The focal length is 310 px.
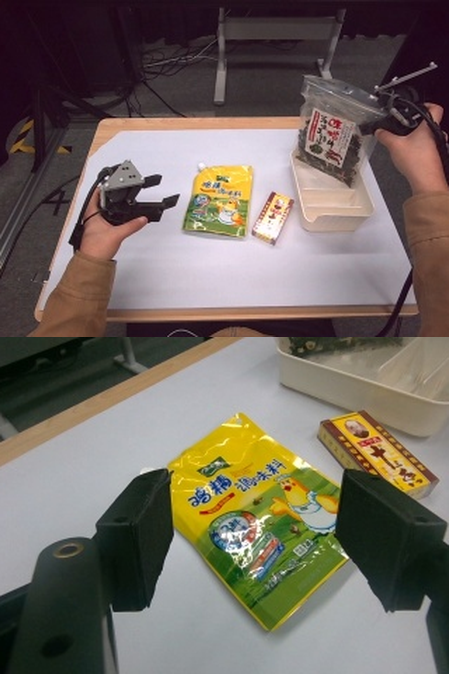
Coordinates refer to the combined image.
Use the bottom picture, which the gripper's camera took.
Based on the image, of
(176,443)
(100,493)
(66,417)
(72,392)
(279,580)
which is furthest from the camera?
(72,392)

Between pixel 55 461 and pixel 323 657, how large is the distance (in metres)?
0.334

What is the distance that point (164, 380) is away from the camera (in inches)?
17.84

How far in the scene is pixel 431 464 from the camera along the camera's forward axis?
1.060ft

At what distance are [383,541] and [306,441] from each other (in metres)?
0.289

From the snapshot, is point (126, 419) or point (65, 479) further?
point (126, 419)

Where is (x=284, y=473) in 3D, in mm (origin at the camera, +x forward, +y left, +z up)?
(299, -59, 31)

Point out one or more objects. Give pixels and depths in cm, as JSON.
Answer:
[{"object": "yellow spouted pouch", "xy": [240, 484], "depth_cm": 29.2}]

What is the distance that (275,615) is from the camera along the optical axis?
0.216 m

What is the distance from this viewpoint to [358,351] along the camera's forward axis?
1.380 feet

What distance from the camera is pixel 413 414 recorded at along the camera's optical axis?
1.058ft

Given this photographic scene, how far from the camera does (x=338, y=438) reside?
1.046 ft

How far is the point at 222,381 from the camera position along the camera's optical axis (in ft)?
1.461

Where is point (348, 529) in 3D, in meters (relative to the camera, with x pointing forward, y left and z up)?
(0.101, -0.042, -0.008)

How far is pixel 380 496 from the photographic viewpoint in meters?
0.085

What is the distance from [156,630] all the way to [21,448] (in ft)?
0.988

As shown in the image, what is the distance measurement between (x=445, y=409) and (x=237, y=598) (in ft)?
0.939

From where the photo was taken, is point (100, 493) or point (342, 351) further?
point (342, 351)
